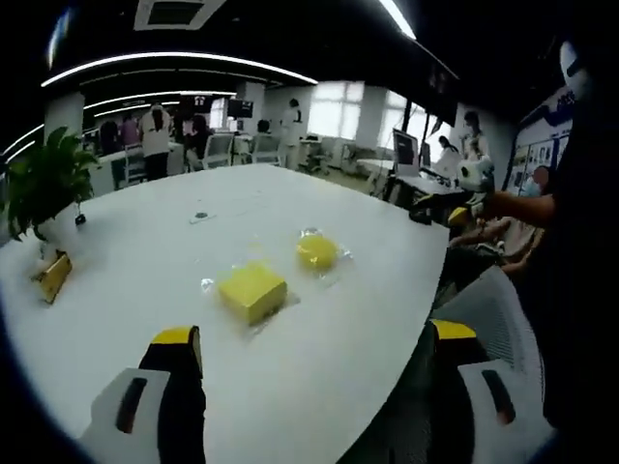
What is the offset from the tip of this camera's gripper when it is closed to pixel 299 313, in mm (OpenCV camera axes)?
(-18, 73, 172)

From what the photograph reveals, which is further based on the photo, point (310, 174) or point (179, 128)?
point (310, 174)

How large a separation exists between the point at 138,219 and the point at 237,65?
5598mm

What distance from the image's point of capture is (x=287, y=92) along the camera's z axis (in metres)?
5.32

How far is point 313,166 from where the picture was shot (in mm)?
4871

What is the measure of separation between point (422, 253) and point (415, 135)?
4.63m

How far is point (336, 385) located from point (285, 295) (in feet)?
0.53

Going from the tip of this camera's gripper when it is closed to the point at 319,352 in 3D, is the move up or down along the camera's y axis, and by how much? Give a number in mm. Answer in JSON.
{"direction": "down", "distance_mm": 109}

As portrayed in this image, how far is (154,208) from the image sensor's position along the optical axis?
521mm

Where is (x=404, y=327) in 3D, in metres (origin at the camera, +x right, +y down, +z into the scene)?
(0.152, 0.157, 0.290)

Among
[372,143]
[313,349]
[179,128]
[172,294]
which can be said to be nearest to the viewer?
[313,349]

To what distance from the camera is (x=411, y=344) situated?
25.8 centimetres

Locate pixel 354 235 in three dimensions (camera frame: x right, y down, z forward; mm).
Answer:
(112, 7, 549)

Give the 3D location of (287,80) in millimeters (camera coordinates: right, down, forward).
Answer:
(-787, -4743, 5088)

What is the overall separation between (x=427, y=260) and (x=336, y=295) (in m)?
0.30

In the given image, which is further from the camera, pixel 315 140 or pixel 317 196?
pixel 315 140

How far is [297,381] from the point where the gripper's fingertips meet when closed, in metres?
0.15

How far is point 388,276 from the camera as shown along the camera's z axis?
0.41 metres

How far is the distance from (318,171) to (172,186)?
14.554ft

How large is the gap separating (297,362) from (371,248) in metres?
0.34

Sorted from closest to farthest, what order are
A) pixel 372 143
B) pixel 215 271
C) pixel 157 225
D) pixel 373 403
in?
pixel 373 403 → pixel 215 271 → pixel 157 225 → pixel 372 143

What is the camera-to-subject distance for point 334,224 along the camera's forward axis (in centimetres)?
59.3

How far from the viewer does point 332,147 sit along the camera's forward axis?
483.3 centimetres

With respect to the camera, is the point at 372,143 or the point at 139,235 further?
the point at 372,143

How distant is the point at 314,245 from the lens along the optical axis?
0.40m

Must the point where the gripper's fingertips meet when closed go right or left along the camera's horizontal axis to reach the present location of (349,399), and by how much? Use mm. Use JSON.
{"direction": "right", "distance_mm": 46}

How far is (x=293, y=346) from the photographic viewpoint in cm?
24.4
